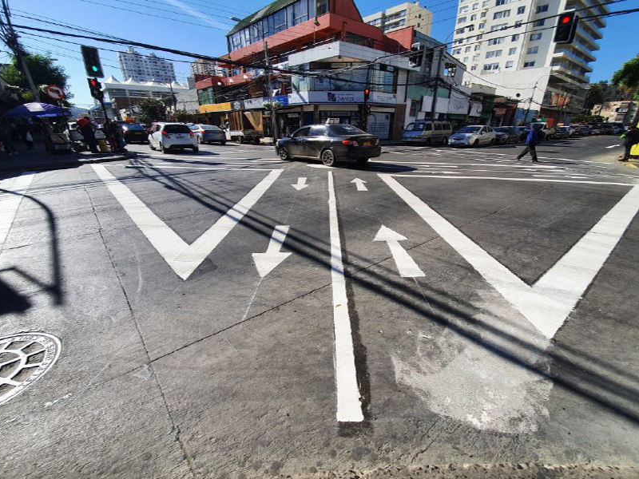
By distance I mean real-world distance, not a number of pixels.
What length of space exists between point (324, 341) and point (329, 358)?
20 centimetres

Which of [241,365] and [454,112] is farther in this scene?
[454,112]

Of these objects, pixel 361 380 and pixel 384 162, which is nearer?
pixel 361 380

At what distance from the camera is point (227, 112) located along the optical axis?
40.4 metres

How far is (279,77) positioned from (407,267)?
31137mm

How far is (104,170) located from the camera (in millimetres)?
11478

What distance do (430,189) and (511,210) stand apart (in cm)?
224

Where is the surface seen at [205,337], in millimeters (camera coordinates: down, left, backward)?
(883, 1017, -2661)

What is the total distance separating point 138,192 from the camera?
7787 mm

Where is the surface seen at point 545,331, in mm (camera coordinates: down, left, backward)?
(855, -2101, -2561)

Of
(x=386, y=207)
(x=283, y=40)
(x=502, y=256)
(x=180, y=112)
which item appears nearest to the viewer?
(x=502, y=256)

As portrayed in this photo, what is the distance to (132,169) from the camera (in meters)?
11.5

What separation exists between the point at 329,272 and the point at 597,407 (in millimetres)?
2635

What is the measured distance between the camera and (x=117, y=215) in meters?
6.05

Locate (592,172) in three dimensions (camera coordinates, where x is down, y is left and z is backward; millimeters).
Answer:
(-2708, -10977, -11013)

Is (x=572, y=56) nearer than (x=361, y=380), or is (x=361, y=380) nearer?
(x=361, y=380)

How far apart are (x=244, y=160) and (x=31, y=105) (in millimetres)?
10546

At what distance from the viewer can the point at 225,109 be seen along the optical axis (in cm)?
3947

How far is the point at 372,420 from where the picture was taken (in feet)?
6.08

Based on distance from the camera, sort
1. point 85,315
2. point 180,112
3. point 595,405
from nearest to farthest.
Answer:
point 595,405 < point 85,315 < point 180,112

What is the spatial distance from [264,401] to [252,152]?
1778 centimetres

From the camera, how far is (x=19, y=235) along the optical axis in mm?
5149

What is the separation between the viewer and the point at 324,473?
1.60m
